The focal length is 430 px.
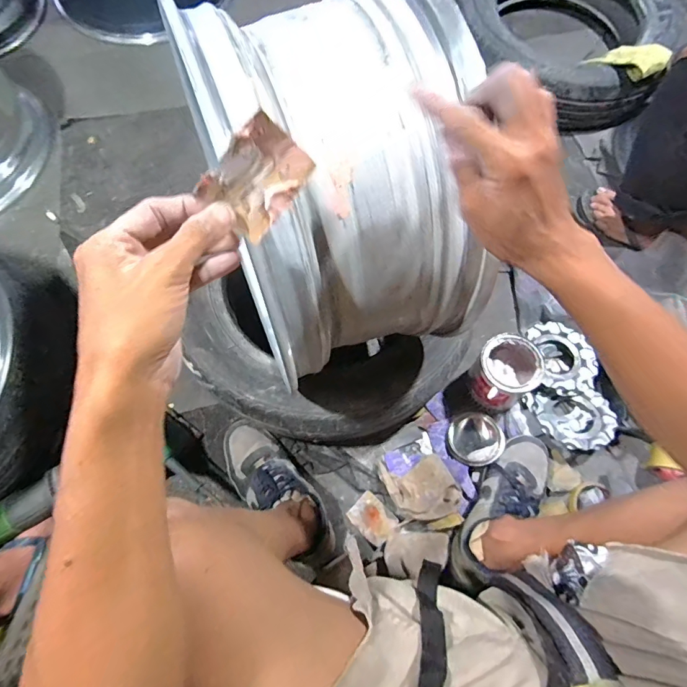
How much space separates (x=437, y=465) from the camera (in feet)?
2.374

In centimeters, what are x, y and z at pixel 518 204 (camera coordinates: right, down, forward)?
(12.7, -10.1, 30.8)

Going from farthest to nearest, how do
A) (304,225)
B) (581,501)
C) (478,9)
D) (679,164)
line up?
1. (478,9)
2. (581,501)
3. (679,164)
4. (304,225)

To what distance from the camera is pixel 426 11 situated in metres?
0.387

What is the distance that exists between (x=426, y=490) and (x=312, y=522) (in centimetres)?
19.6

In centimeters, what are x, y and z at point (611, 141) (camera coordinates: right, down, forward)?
(61.8, -46.7, 98.0)

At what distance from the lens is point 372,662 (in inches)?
14.81

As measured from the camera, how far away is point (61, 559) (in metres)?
0.216

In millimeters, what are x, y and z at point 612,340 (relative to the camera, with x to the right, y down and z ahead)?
(207, -2, 328)

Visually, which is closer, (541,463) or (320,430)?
(320,430)

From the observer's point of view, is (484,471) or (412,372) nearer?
(412,372)

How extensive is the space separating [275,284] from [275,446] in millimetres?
416

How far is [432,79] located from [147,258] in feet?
0.959

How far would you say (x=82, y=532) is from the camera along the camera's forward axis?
215mm

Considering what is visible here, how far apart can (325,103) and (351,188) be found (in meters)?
0.077

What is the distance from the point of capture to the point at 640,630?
41.1cm

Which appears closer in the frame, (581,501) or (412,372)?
(412,372)

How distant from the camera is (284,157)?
27.6cm

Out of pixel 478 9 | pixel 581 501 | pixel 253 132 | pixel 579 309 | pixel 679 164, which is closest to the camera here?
pixel 253 132

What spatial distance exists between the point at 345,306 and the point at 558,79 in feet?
2.803

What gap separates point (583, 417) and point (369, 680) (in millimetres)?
608

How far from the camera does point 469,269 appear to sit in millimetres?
454

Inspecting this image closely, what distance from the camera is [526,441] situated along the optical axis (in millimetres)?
739
